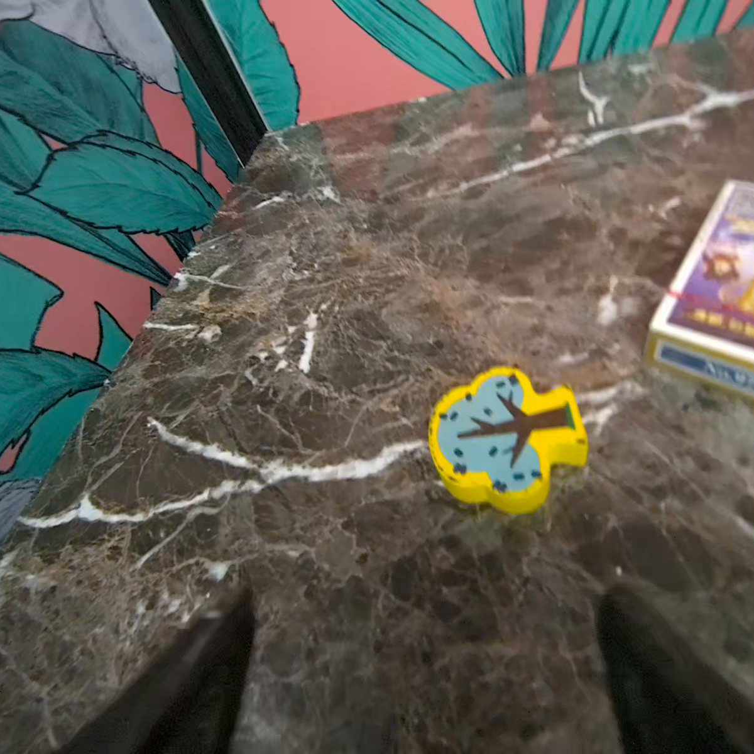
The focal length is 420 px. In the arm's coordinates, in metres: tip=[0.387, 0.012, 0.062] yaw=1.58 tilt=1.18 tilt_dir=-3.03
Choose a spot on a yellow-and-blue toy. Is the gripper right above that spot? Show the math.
Yellow-and-blue toy: pixel (504, 430)
Where the gripper would land: (459, 643)
Error right in the image: about 0.024 m
Error up in the image: about 0.059 m
Image right, in the arm's axes = (cos(yaw), sin(yaw)) = (cos(1.58), sin(1.58)) = (-0.009, 1.000)
Image up, in the arm's axes = (-sin(yaw), cos(yaw)) = (-1.000, -0.009)
Move = error right * image right + error up * image up = 0.024 * (-0.009, 1.000) + 0.059 * (-1.000, -0.009) = (-0.059, 0.023) m
New position = tip + move = (0.387, 0.012) + (-0.059, 0.023) = (0.328, 0.035) m
Distance to move = sqrt((-0.059)^2 + 0.023^2) = 0.063 m
Lined up (within 0.02 m)? 0.063 >= 0.02, so no
